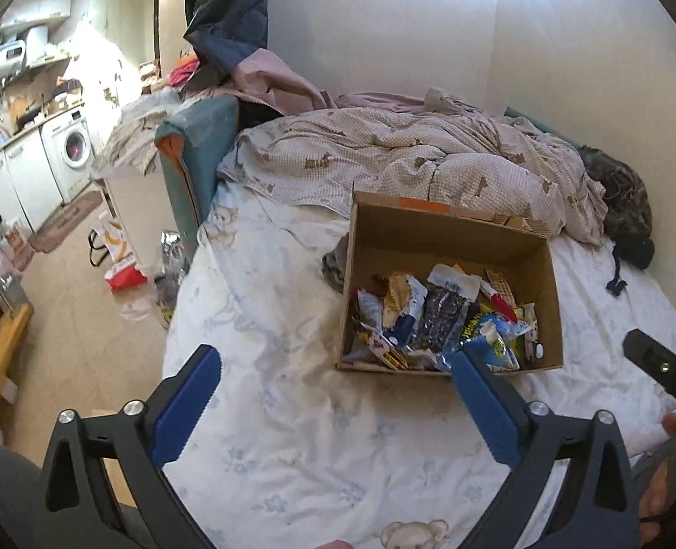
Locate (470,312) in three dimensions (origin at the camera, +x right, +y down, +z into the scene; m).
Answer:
(0.172, 0.050, 0.334)

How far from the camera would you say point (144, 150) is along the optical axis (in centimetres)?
57.6

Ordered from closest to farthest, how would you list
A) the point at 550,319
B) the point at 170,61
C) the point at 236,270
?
1. the point at 550,319
2. the point at 236,270
3. the point at 170,61

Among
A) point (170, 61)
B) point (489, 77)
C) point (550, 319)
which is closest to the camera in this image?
point (550, 319)

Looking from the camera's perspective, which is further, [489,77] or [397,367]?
[489,77]

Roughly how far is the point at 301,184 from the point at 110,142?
62.6 centimetres

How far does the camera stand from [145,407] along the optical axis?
0.208ft

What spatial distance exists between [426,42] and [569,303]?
167.3cm

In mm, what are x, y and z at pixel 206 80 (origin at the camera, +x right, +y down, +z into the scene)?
(-432, -637, 680)

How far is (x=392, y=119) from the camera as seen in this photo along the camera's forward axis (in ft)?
2.323

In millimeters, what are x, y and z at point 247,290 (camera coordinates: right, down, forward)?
(-138, 25, 411)

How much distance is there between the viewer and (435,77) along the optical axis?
135.7cm

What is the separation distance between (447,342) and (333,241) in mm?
296

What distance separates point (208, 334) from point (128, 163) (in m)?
0.618

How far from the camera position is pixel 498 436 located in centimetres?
6.6

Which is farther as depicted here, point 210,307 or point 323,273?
point 323,273

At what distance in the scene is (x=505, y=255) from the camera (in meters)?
0.374

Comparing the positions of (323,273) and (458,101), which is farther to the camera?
(458,101)

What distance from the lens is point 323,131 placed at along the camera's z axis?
0.699 metres

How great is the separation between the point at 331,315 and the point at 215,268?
207 millimetres

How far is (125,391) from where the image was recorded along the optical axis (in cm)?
67.5

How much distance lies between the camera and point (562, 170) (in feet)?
1.802

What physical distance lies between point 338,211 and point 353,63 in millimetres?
1306
